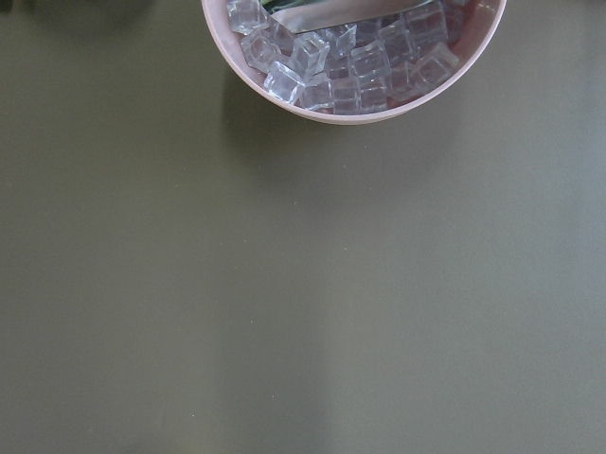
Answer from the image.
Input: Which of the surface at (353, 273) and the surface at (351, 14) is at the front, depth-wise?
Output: the surface at (351, 14)
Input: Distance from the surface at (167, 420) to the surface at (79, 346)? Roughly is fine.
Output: roughly 10 centimetres
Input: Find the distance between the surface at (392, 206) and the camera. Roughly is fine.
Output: roughly 37 centimetres
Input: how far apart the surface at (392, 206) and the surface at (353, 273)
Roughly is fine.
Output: roughly 7 centimetres
